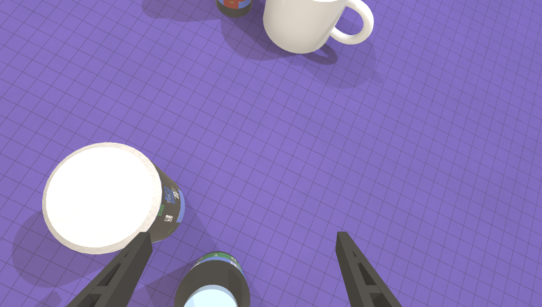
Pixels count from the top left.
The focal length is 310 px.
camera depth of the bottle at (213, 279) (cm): 18.2
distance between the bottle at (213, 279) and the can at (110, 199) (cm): 7.6
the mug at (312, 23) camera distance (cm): 30.6
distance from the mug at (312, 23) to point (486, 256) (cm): 31.0
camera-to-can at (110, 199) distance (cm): 17.9
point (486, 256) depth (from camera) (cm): 33.4
